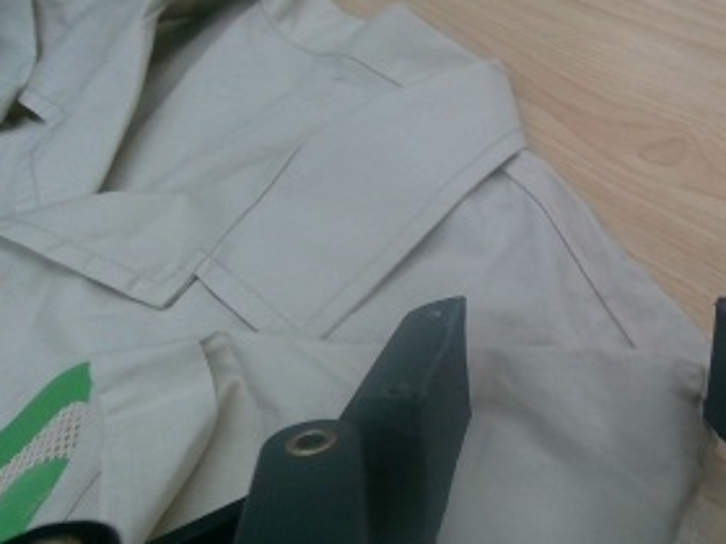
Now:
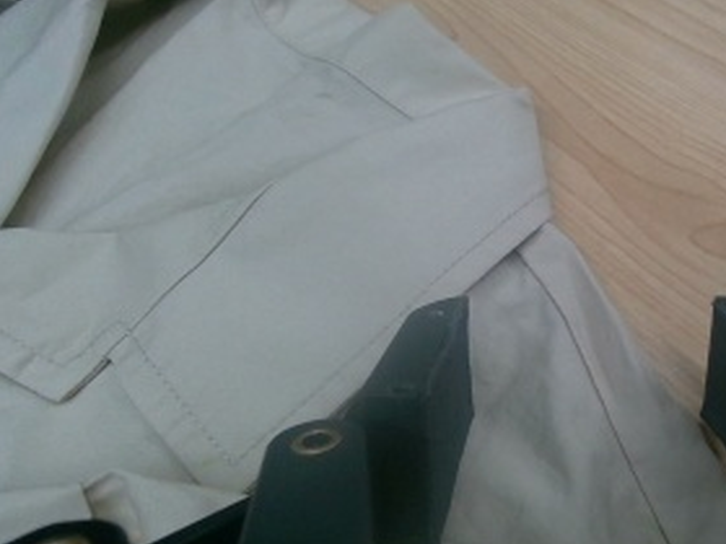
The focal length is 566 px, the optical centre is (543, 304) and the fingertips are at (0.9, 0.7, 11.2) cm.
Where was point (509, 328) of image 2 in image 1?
[501, 220]
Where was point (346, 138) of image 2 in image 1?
[360, 108]
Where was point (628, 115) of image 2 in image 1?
[582, 73]
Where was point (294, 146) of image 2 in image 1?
[319, 117]
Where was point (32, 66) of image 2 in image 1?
[103, 78]
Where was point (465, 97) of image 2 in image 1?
[451, 70]
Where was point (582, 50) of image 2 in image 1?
[540, 30]
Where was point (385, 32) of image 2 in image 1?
[383, 27]
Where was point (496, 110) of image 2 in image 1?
[476, 75]
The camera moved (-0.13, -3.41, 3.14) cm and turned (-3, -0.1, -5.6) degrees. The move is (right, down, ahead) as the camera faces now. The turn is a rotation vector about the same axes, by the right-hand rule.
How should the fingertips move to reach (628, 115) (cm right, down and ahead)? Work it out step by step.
In image 1: (582, 73)
Lens distortion: small
With the camera's turn undone = (582, 73) rotated by (3, 0.1, 5.6) degrees = (608, 43)
Shift in y = 43 - 115 = -72 px
Pixels from centre = 43 - 304 = -261 px
Depth = (focal length * move down - pixels from centre * move ahead) / shift = (566 * (-3.41) - (-261) * 3.14) / (-72) = (-1930.06 - (-819.54)) / (-72) = -1110.52 / (-72) = 15.4 cm
Right of the camera = (x - centre x) * depth / focal length = (628 - 543) * 15.4 / 566 = 2.3 cm
Down from the camera = (y - centre y) * depth / focal length = (115 - 304) * 15.4 / 566 = -5.1 cm
From the fingertips = (right, down, depth) - fingertips = (2.3, -5.1, 15.4) - (0.9, 0.7, 11.2) = (1.4, -5.8, 4.2) cm
Between the fingers? no
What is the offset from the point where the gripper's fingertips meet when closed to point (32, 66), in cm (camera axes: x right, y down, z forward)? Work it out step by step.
In image 1: (103, 78)
Lens distortion: small
With the camera's turn undone = (103, 78) rotated by (3, 0.1, 5.6) degrees = (120, 0)
Shift in x = 120 - 32 = 88 px
Pixels from centre = 120 - 543 = -423 px
Depth = (focal length * move right - pixels from centre * move ahead) / shift = (566 * (-0.13) - (-423) * 3.14) / 88 = (-73.58 - (-1328.22)) / 88 = 1254.64 / 88 = 14.3 cm
Right of the camera = (x - centre x) * depth / focal length = (32 - 543) * 14.3 / 566 = -12.9 cm
Down from the camera = (y - centre y) * depth / focal length = (66 - 304) * 14.3 / 566 = -6.0 cm
From the fingertips = (right, down, depth) - fingertips = (-12.9, -6.0, 14.3) - (0.9, 0.7, 11.2) = (-13.8, -6.7, 3.1) cm
Between the fingers? no
